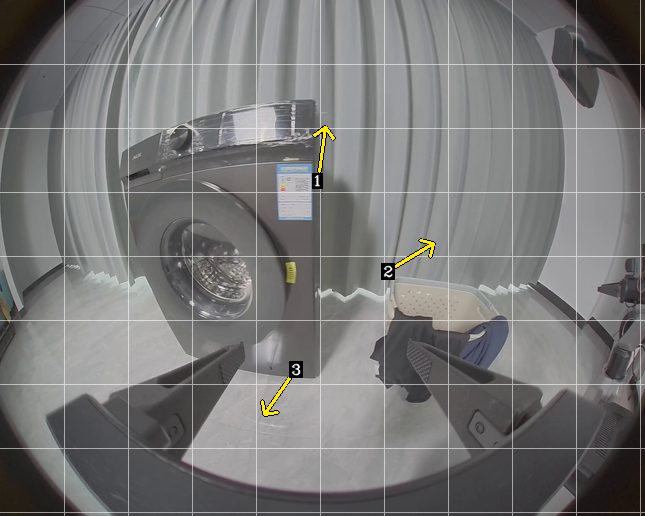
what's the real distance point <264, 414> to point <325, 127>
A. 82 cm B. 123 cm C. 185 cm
B
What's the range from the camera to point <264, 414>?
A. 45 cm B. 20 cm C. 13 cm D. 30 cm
A
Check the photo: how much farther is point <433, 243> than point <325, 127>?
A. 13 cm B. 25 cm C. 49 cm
B
